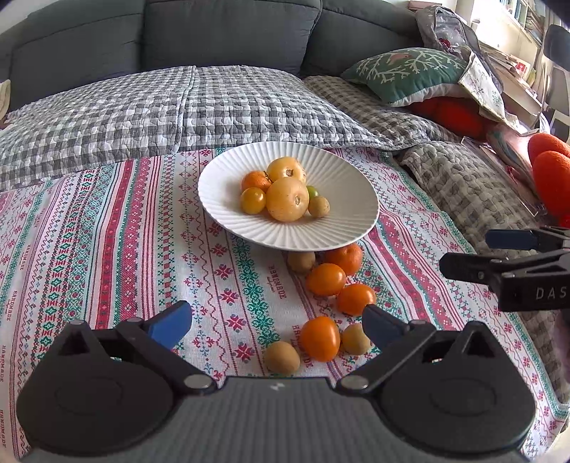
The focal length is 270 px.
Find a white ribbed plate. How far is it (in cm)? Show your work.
Position in the image: (349, 192)
Edges: (198, 180), (378, 212)
Size in pixels = sqrt((378 - 198)**2 + (212 - 180)**2) = 183 px
Actual size ~ 21.0 cm
Distance from the camera = focal length * actual size / size in pixels = 270 * 21.0 / 183 = 31.0 cm
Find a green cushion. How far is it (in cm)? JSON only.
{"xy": [406, 76], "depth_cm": 47.7}
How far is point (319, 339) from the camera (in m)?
0.198
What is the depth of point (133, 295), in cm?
22.1
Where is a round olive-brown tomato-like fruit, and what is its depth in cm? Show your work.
Position in the image: (288, 195)
Edges: (287, 177), (287, 222)
Size in pixels = 222 - 177 = 45 px
Actual size ~ 5.0 cm
Distance from the camera = focal length * actual size / size in pixels = 270 * 5.0 / 45 = 30.0 cm
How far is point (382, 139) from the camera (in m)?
0.467
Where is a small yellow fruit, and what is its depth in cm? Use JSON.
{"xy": [281, 357], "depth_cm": 18.9}
